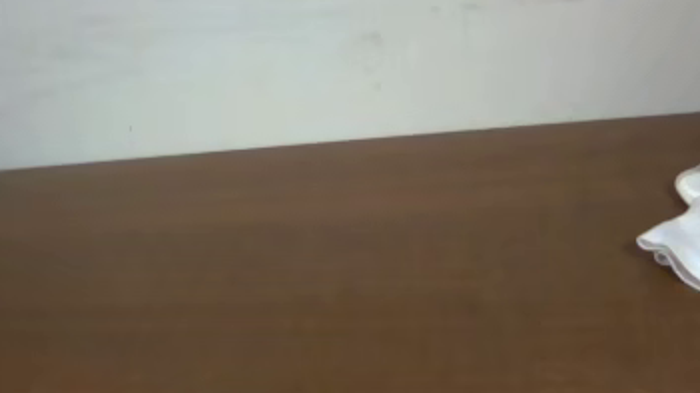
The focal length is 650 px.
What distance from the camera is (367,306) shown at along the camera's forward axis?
403 millimetres

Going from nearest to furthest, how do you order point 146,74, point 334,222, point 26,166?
1. point 334,222
2. point 146,74
3. point 26,166

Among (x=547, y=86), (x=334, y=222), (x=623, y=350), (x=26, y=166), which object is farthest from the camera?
(x=26, y=166)

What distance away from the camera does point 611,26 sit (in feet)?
1.835

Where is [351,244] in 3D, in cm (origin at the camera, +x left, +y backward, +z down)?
(-0.1, -47.0, 3.5)

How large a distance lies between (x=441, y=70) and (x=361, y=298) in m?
0.272

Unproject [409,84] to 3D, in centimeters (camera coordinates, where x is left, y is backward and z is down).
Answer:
(-5.6, -61.0, -10.5)

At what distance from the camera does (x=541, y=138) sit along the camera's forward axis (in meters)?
0.575

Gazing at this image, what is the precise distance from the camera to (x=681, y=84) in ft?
1.884

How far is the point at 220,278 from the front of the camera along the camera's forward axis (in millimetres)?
456

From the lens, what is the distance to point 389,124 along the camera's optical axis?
0.631m

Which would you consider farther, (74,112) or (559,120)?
(74,112)

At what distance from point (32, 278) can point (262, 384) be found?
24.6 cm

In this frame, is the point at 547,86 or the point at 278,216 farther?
the point at 547,86

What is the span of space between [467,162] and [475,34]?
0.118 meters

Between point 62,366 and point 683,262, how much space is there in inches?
14.94

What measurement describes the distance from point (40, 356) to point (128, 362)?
65 millimetres

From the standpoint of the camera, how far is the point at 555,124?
1.957 feet

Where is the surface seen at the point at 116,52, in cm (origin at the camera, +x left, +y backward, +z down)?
(23.0, -63.5, -14.1)

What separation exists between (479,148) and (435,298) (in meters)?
0.217

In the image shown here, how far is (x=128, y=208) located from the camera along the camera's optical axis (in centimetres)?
57.9

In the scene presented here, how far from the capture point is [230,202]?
560 mm

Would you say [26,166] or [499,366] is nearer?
[499,366]
